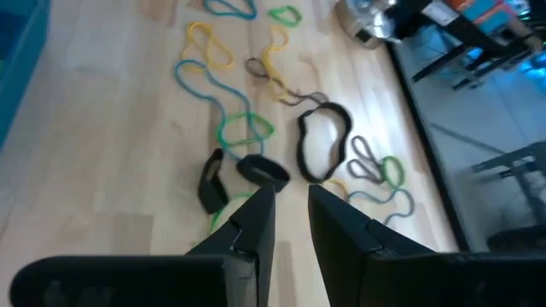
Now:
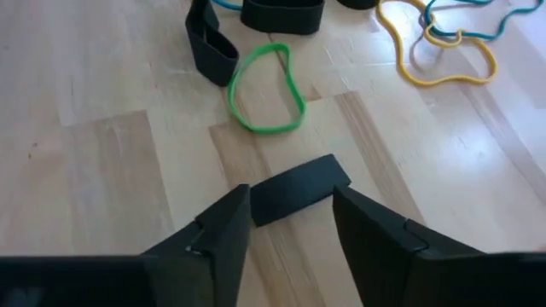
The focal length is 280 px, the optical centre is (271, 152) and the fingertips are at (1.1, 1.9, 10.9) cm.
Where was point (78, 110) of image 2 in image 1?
[107, 202]
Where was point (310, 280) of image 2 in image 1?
out of view
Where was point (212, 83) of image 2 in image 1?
[204, 209]
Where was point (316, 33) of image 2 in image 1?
[279, 191]
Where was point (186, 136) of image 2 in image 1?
[174, 243]
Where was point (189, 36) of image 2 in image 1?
[202, 172]
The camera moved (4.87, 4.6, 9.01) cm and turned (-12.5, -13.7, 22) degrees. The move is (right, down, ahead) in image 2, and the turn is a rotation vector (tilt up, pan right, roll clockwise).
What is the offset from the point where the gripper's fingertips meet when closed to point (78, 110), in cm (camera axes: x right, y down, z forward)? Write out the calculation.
Match in image 1: (107, 202)
Lens distortion: small
Corrected for the turn = (107, 202) rotated by (12.5, 13.7, -22) degrees = (205, 179)
Parallax in x = 205 − 78 = 127 px
Pixels from centre = 205 − 271 = -66 px
Depth = (focal length × move right − pixels from centre × move ahead) ÷ parallax = (280 × 4.87 − (-66) × 9.01) ÷ 127 = (1363.6 − (-594.66)) ÷ 127 = 1958.26 ÷ 127 = 15.4 cm
Right of the camera ≈ -10.8 cm
Down from the camera ≈ -2.3 cm
Offset = (right, down, depth) − fingertips = (-10.8, -2.3, 15.4) − (1.1, 1.9, 10.9) = (-11.9, -4.2, 4.5) cm
Would closing now pinch that exact spot? no
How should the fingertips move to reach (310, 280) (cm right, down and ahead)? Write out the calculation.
Match in image 1: out of view, so can't triangulate
Depth ≈ 13.8 cm
Right of the camera = (x − centre x) × depth ÷ focal length = (310 − 271) × 13.8 ÷ 280 = 1.9 cm
Down from the camera = (y − centre y) × depth ÷ focal length = (280 − 152) × 13.8 ÷ 280 = 6.3 cm
Offset = (right, down, depth) − fingertips = (1.9, 6.3, 13.8) − (1.1, 1.9, 10.9) = (0.8, 4.4, 2.9) cm
Would closing now pinch that exact spot? no
